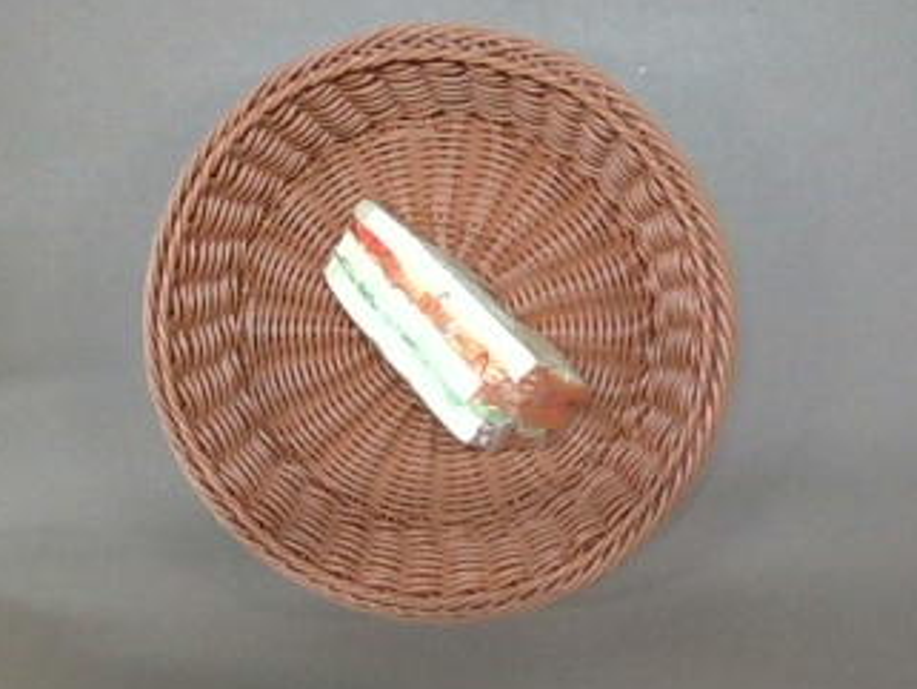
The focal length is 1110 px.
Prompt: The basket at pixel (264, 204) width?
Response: 291 mm

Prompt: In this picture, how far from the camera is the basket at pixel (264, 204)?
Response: 574 mm

